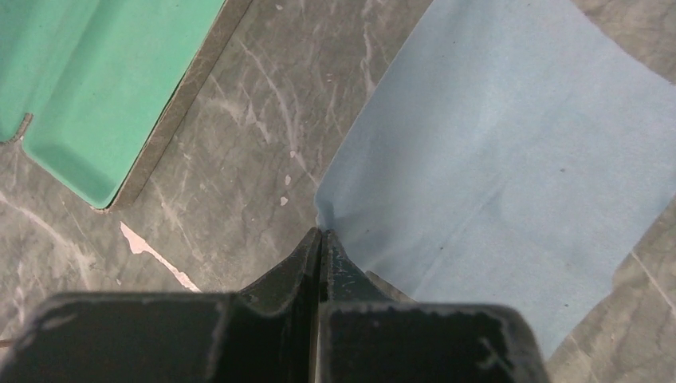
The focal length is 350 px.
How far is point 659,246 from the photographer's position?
144mm

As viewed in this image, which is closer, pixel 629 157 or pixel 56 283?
pixel 629 157

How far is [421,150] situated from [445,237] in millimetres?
42

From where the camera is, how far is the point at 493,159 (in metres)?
0.154

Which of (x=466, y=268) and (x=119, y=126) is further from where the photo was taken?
(x=119, y=126)

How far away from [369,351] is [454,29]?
162 millimetres

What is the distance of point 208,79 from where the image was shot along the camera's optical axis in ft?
0.598

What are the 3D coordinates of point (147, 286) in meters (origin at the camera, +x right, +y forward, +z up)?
(-0.107, 0.193, -0.052)

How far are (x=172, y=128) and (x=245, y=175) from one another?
0.152 ft

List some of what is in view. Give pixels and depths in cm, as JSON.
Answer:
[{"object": "square light-blue cloth", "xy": [494, 159], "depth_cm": 15.4}, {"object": "grey marbled desk", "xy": [255, 120], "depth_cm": 17.8}]

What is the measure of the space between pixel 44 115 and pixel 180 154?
78 mm

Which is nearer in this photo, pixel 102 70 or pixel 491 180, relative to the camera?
pixel 491 180

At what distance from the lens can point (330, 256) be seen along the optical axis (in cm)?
10.6

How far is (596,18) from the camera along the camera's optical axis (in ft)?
0.480

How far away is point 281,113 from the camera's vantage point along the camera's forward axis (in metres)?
0.175

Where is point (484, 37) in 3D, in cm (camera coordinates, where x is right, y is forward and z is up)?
(6.6, 15.3, 7.0)

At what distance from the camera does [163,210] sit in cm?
19.0

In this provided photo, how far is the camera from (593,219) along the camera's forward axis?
14.8cm
